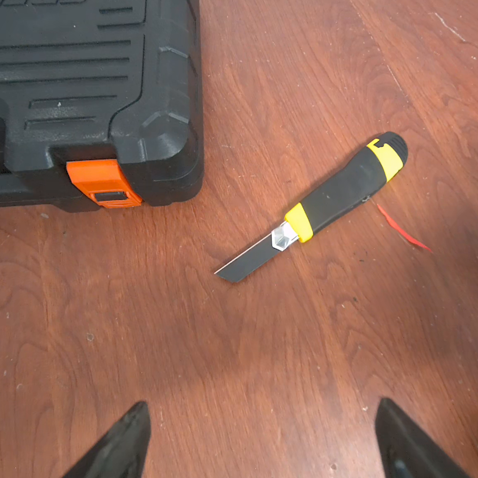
Prompt: Give the horizontal offset in the image from the fingertips to the black-and-yellow utility knife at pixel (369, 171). Use inches.
Response: right 3.8 in

